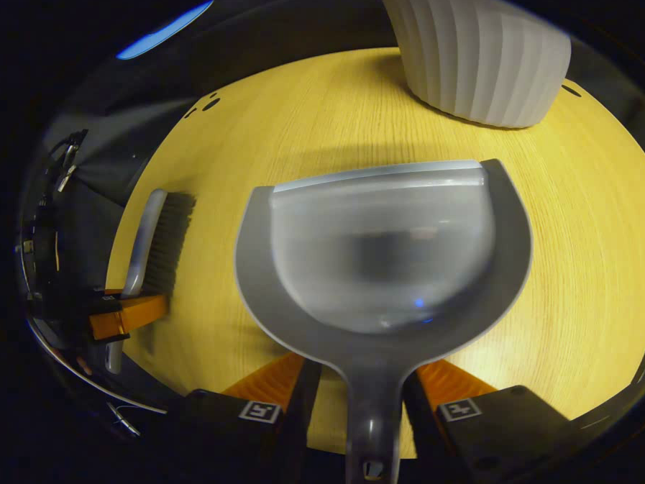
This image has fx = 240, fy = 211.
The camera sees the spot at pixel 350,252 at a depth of 16.9 cm.
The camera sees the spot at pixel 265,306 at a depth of 14.6 cm.
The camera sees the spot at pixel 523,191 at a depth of 14.1 cm.
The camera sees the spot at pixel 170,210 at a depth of 23.9 cm.
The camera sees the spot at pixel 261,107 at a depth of 30.9 cm.
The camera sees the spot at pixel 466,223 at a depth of 14.6 cm.
